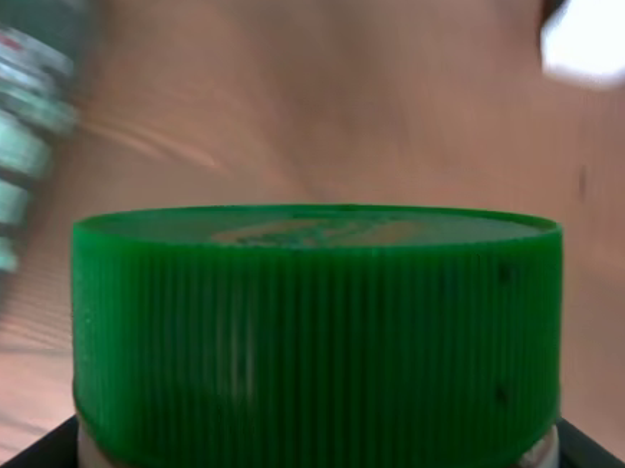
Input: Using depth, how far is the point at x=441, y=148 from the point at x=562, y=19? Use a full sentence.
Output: The direct distance between the point at x=441, y=148 and the point at x=562, y=19 works out to 6.0 inches.
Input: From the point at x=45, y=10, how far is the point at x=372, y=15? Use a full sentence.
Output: The direct distance between the point at x=45, y=10 and the point at x=372, y=15 works out to 11.1 inches.
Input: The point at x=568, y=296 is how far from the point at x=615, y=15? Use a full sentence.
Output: From the point at x=615, y=15 to the point at x=568, y=296 it is 10.0 inches.
